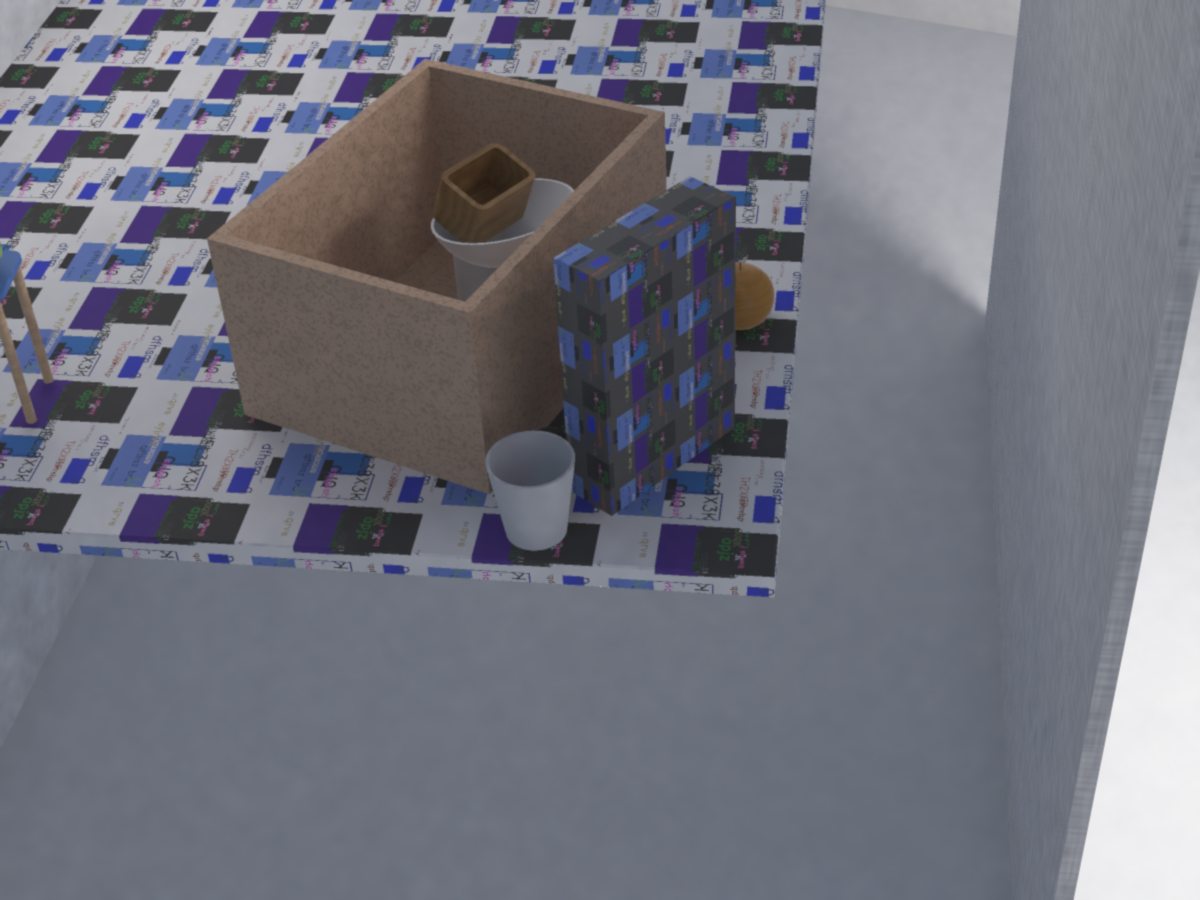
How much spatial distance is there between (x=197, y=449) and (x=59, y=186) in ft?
1.95

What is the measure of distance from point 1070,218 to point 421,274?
75.0cm

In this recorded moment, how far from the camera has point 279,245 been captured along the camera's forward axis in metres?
1.87

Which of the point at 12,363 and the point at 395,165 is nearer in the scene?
the point at 12,363

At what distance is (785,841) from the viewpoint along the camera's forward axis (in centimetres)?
244.9

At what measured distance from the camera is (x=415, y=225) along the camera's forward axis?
2.10 meters

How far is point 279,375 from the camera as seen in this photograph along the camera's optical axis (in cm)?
185.6

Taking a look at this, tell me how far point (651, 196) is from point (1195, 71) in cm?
71.0

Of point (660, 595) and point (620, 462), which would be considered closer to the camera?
point (620, 462)

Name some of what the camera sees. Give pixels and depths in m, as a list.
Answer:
- bin (483, 194): 1.971 m
- cup (532, 506): 1.695 m

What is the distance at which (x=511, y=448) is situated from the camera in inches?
68.55

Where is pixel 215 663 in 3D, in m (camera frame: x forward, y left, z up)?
(2.750, 0.578, -0.321)

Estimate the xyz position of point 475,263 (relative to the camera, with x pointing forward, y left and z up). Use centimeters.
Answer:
(189.7, 12.9, 19.4)

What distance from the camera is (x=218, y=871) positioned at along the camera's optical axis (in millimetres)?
2452

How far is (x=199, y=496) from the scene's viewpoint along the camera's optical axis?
71.86 inches

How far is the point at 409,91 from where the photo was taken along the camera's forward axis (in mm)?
2014

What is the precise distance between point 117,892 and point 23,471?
802 millimetres

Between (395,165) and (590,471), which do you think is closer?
(590,471)
